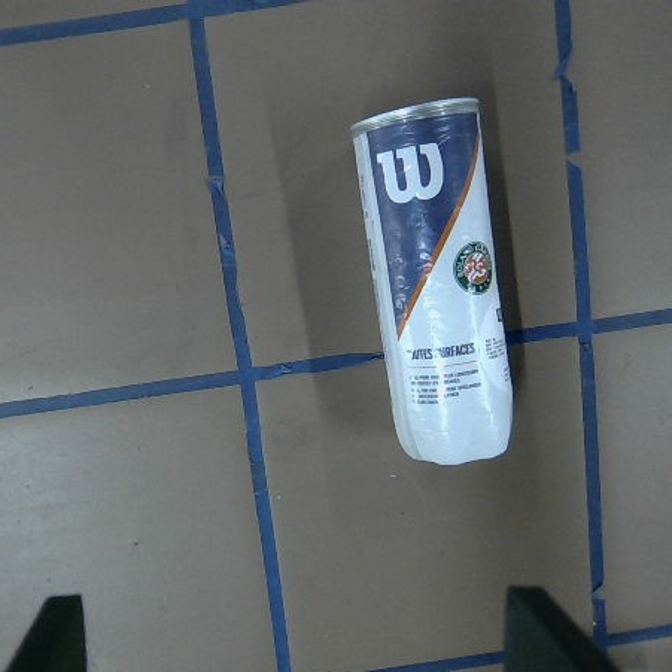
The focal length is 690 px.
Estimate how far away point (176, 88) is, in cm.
44.5
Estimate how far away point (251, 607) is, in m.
0.502
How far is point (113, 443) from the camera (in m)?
0.479
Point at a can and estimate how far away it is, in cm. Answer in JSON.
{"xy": [419, 155], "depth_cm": 38.9}
